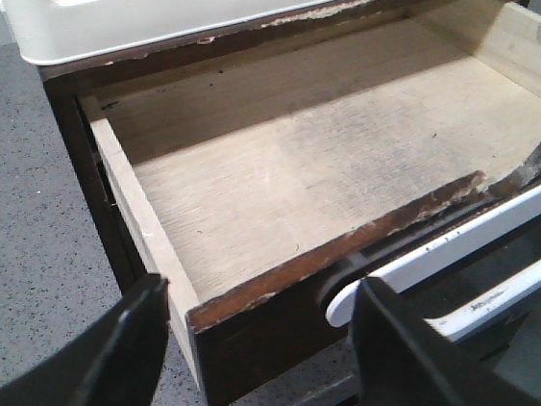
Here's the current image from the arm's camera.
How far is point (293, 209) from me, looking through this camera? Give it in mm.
The z-distance from the camera to point (293, 209) is 279 mm.
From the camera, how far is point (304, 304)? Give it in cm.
From the lens, point (304, 304) is about 18.4 cm away.
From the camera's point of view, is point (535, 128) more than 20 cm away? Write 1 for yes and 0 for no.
1
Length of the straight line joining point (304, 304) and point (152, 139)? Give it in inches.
The distance from point (304, 304) to point (152, 139) is 7.1 in.
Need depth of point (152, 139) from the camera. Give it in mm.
The range from the camera to point (152, 139) is 316 mm.
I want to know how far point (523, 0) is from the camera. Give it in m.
Along the camera's viewing axis, point (523, 0) is 0.355 m out.
